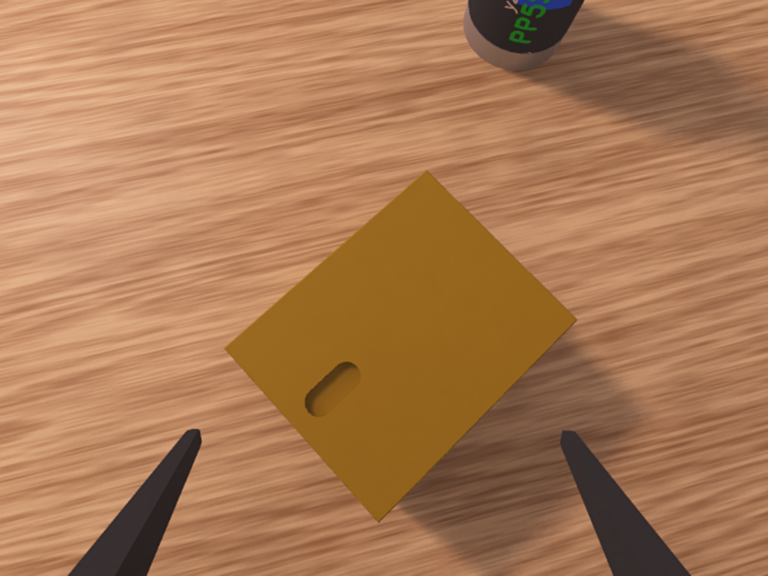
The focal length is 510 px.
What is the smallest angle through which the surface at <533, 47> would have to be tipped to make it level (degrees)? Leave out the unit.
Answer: 90
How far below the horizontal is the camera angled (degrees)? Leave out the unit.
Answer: 78
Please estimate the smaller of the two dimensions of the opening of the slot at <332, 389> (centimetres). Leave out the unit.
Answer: 1.1
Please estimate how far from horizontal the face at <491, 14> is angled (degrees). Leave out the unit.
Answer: 90
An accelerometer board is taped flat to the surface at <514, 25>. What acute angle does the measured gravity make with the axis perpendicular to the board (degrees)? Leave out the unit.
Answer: 90
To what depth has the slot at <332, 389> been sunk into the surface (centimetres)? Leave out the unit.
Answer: 0.3
